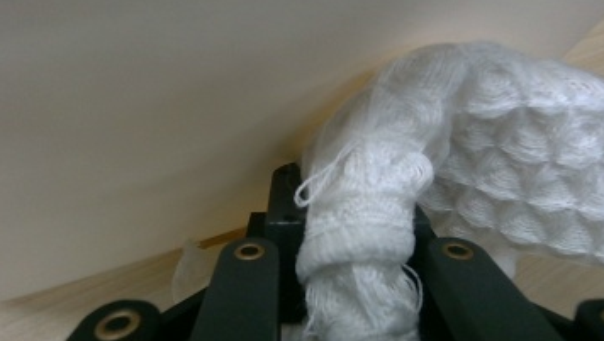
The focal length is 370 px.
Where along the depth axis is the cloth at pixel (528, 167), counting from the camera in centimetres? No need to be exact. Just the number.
9
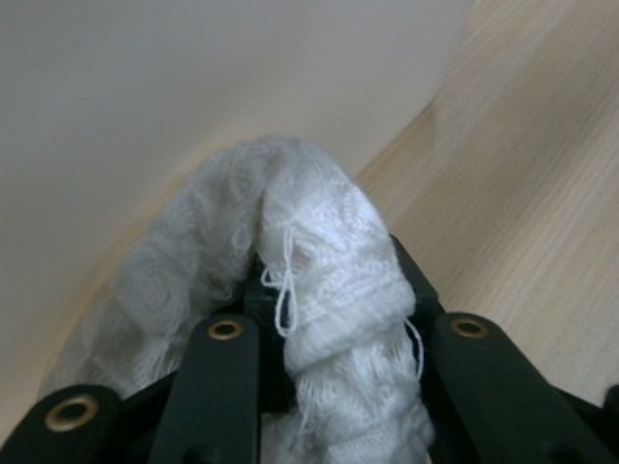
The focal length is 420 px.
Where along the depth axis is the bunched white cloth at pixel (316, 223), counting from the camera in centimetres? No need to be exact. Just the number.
8
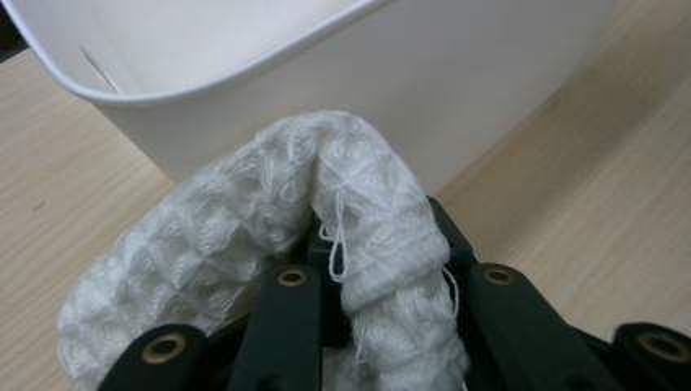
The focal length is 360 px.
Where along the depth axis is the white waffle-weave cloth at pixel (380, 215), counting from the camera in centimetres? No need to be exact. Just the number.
7
